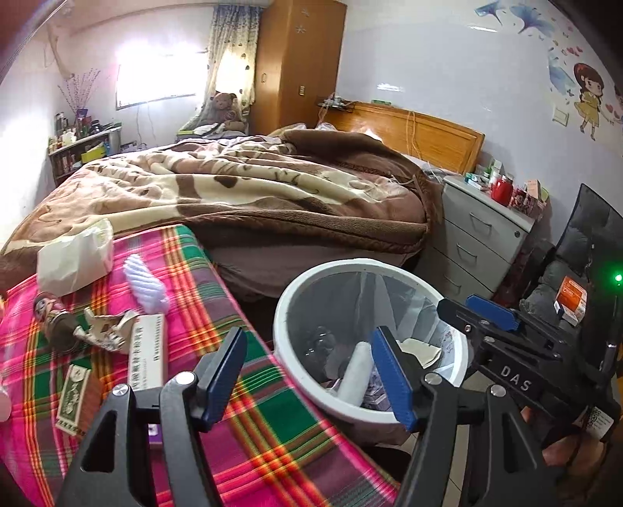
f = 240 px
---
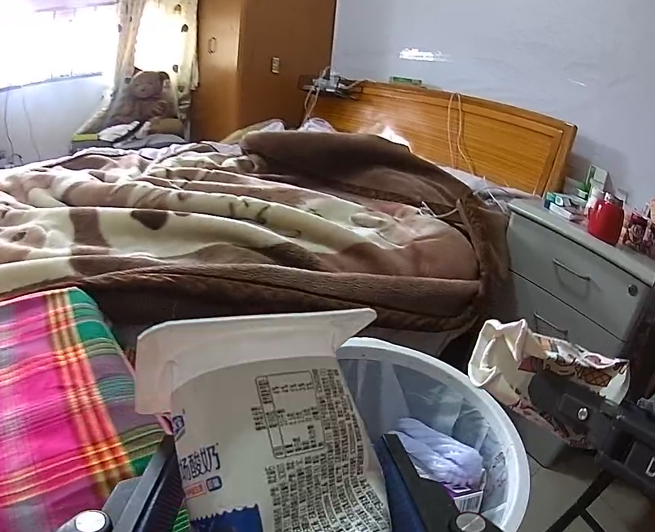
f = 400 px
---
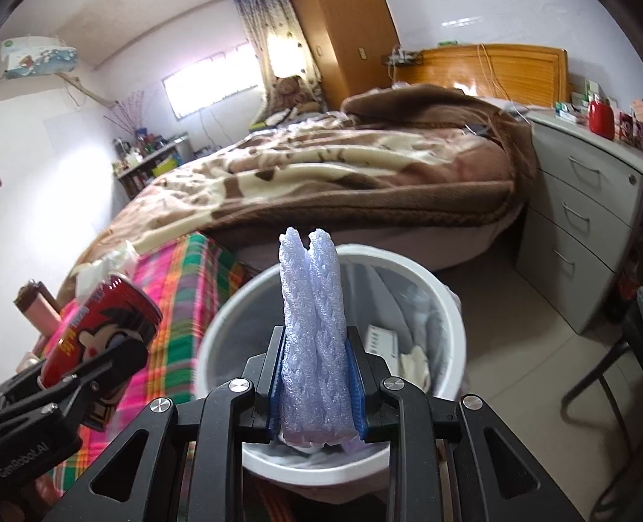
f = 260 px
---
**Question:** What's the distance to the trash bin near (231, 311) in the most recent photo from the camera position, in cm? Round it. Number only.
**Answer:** 27

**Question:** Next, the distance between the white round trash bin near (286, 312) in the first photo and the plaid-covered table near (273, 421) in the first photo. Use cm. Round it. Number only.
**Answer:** 12

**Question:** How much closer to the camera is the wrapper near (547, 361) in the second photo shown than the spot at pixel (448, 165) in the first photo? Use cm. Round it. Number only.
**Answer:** 85

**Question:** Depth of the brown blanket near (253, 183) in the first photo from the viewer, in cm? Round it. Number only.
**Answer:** 63

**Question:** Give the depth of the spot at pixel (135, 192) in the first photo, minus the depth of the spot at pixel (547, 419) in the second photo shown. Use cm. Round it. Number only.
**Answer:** 47

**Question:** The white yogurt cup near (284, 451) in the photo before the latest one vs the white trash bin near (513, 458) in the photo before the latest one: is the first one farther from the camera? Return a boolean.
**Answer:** False

